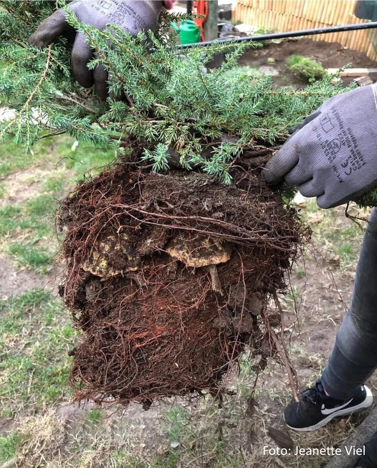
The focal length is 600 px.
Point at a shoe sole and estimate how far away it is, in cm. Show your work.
Pixel: (338, 413)
Edges: (293, 430), (373, 398)
Span in pixels = sqrt((373 - 293)^2 + (430 - 398)^2) = 86 px
Real span: about 23.1 cm
Depth = focal length * real span / span in pixels = 600 * 23.1 / 86 = 161.2 cm
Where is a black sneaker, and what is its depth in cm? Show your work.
Pixel: (322, 407)
Edges: (283, 417), (372, 396)
Span in pixels = sqrt((372 - 283)^2 + (417 - 396)^2) = 91 px
Real span: about 23.9 cm
Depth = focal length * real span / span in pixels = 600 * 23.9 / 91 = 157.6 cm
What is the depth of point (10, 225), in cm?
233.7
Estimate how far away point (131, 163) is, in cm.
119.9
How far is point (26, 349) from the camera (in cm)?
184.3
